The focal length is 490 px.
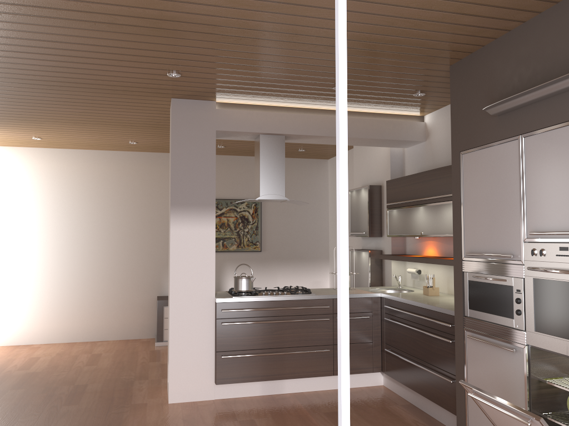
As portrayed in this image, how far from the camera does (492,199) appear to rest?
3.16 m

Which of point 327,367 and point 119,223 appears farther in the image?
point 119,223

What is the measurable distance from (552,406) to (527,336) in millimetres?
441

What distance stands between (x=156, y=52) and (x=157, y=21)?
488mm

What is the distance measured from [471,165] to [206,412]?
2839 mm

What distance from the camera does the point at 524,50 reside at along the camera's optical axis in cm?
288

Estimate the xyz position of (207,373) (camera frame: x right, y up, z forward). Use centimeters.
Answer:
(-69, -143, 439)

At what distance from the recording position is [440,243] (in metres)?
4.78

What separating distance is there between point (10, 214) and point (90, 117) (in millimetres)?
2531

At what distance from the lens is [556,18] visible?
2.65m

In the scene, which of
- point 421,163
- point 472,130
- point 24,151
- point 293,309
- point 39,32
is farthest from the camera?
point 24,151

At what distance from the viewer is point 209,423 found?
3.83m

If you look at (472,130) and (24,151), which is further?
(24,151)

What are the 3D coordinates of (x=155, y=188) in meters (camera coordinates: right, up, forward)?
(-1.89, 0.35, 7.21)

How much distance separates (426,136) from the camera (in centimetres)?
505

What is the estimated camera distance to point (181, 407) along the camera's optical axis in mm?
4195

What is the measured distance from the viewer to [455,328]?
11.5ft

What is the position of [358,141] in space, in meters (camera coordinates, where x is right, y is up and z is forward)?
(0.76, 0.74, 5.04)

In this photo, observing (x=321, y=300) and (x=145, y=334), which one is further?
(x=145, y=334)

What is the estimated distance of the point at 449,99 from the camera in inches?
177

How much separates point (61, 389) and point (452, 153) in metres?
4.11

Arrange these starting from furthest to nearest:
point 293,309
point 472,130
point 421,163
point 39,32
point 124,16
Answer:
point 421,163
point 293,309
point 472,130
point 39,32
point 124,16

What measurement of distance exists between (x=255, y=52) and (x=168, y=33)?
0.61 metres
